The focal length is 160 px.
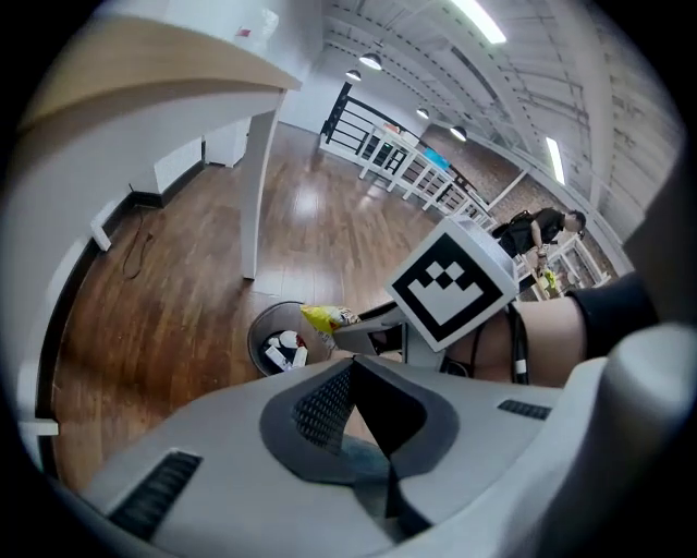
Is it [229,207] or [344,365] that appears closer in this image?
[344,365]

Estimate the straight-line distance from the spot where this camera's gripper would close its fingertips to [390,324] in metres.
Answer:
0.040

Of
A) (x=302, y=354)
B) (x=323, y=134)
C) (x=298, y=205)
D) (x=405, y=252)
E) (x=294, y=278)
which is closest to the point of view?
(x=302, y=354)

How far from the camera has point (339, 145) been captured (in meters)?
2.456

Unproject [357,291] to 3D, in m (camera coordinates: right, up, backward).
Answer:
(0.044, -0.088, -0.985)

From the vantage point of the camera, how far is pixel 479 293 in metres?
0.081

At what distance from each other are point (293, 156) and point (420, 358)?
2385 mm

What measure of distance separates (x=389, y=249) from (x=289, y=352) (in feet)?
3.812

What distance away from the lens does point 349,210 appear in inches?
58.55

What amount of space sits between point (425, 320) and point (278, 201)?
1.320m

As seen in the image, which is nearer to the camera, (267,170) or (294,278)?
(294,278)

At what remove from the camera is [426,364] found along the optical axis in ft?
0.362

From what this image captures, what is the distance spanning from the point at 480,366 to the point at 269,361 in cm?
67.3

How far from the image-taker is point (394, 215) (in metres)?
1.956

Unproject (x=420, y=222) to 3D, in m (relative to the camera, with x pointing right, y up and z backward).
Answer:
(1.056, 0.815, -2.277)

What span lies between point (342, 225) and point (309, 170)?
0.947 meters

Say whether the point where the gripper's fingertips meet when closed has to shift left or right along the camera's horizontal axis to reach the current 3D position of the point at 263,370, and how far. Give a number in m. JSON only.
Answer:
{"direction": "left", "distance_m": 0.345}

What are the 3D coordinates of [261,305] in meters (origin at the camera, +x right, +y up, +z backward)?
(-0.398, -0.129, -0.677)

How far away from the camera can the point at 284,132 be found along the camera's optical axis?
2226mm

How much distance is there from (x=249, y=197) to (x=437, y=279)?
0.502 m

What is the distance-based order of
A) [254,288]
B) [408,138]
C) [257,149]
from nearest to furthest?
[257,149] → [254,288] → [408,138]

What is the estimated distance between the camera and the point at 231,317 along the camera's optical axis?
1.917 feet

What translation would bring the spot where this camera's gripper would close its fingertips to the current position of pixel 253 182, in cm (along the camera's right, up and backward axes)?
(-26.3, 30.2, -24.8)

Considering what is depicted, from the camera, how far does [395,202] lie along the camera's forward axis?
2267 mm

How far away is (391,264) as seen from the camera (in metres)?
1.309

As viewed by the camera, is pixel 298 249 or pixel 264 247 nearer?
pixel 264 247

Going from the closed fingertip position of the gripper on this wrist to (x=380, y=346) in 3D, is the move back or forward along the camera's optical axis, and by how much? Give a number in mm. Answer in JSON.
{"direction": "forward", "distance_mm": 43}
